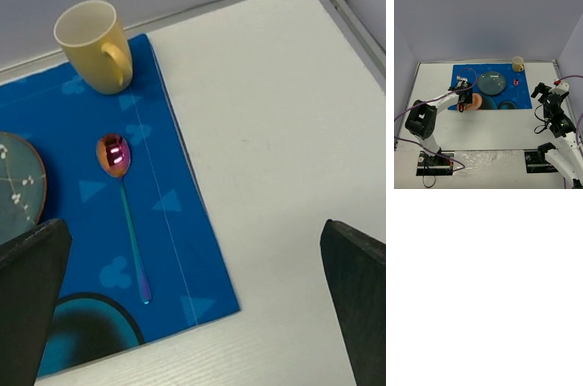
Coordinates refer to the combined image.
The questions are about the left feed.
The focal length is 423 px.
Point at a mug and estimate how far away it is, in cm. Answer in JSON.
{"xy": [94, 45], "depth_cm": 48.6}
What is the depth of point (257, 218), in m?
0.444
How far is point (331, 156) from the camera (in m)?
0.467
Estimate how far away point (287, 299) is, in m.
0.397
